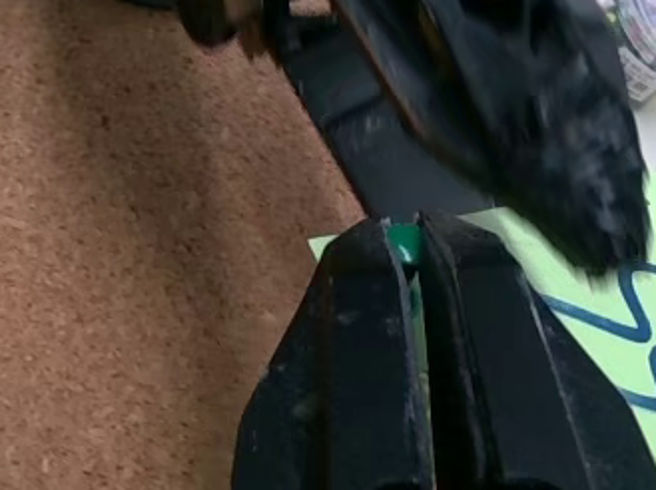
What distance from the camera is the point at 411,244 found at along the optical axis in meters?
0.09

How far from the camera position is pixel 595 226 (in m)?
0.10

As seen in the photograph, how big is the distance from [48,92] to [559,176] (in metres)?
0.13

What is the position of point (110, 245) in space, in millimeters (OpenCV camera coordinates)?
(-49, 0, 178)

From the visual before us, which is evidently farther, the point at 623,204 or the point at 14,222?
the point at 14,222

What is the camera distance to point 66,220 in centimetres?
17.4

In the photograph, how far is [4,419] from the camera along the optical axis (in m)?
0.15

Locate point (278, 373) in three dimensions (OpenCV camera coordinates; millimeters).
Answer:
(-4, 11, 71)

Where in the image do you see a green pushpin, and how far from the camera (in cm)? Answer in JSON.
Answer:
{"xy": [399, 245], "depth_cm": 8.8}

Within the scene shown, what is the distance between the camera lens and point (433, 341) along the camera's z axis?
0.08m

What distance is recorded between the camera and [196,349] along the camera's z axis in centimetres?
18.2

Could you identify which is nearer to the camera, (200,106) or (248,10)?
(248,10)

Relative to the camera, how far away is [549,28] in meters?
0.10

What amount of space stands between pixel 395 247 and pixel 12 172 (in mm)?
114

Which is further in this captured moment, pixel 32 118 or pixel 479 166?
pixel 32 118

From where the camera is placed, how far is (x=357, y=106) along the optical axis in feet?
0.46

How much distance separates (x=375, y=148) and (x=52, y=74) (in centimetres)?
9.3
